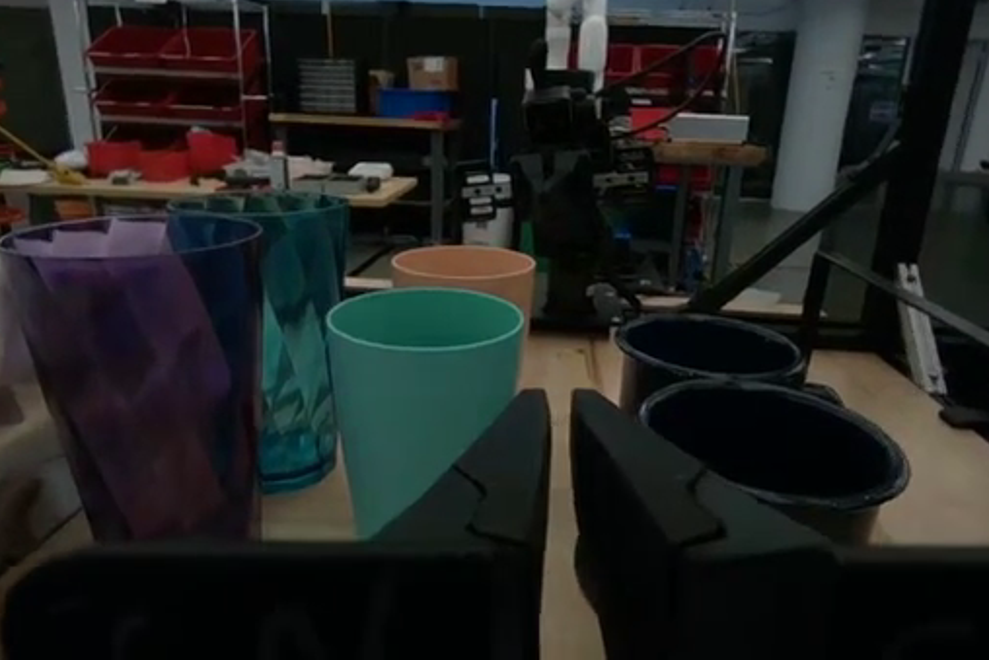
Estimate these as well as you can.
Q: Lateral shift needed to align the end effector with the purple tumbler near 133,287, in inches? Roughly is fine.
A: It's 6 in to the left.
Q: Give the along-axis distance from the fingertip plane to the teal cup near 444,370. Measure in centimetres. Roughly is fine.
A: About 10 cm along the axis.
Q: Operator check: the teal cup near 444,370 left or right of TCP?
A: Left, that's it.
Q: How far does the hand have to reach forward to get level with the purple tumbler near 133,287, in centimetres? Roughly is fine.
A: I'd say 11 cm.
